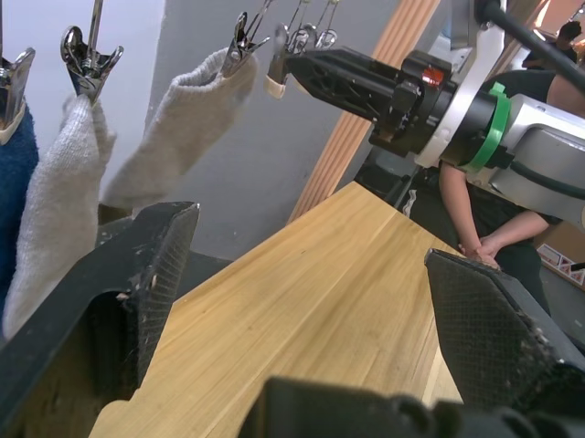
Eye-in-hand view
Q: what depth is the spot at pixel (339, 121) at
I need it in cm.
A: ~54 centimeters
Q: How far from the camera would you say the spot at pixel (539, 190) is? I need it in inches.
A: ~8 inches
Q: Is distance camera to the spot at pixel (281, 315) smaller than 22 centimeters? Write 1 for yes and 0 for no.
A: 0
